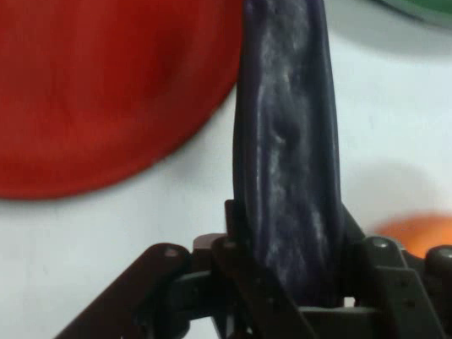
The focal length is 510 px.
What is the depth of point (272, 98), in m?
0.156
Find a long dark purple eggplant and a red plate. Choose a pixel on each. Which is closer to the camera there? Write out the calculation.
Long dark purple eggplant: at (285, 128), depth ≈ 15.5 cm
Red plate: at (92, 51), depth ≈ 29.5 cm
Comparison: 15.5 < 29.5
Closer: long dark purple eggplant
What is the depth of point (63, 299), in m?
0.299
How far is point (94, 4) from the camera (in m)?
0.295
